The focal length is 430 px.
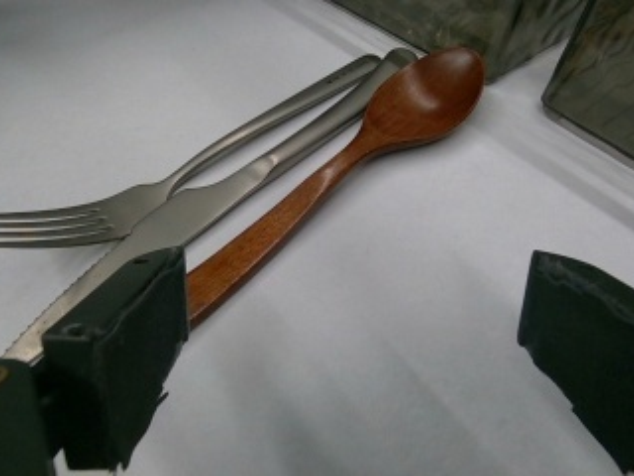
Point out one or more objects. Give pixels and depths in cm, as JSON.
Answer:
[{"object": "metal knife", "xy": [218, 193], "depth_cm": 16.8}, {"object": "wooden spoon", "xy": [387, 129], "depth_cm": 17.8}, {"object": "metal fork", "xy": [137, 205], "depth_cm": 16.7}]

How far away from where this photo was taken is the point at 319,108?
0.673 ft

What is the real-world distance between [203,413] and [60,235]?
0.087 metres

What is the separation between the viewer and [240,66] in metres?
0.227

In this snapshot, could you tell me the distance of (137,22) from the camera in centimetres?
26.1

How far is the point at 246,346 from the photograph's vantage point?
134 millimetres

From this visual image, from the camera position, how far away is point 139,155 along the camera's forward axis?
0.615ft

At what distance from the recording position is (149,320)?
7.1 cm

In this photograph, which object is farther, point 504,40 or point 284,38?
point 284,38

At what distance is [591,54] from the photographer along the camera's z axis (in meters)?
0.171

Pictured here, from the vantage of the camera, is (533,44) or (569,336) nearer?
(569,336)

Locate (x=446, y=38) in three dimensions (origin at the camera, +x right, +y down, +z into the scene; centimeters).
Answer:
(6.4, -9.8, 21.3)

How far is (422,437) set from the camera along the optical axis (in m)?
0.117

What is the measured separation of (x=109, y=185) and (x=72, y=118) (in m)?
0.057

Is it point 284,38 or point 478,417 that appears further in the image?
point 284,38

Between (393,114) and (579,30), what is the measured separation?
79mm

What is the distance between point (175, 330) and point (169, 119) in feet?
0.483

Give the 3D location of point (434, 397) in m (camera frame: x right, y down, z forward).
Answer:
(0.034, 0.045, 0.123)
